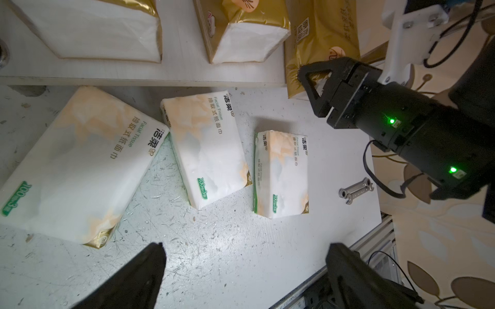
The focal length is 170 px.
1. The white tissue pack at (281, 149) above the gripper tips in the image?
yes
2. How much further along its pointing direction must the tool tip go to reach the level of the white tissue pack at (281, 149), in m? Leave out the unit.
0.192
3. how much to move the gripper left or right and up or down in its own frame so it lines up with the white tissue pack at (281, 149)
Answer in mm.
right: 56, then down: 33
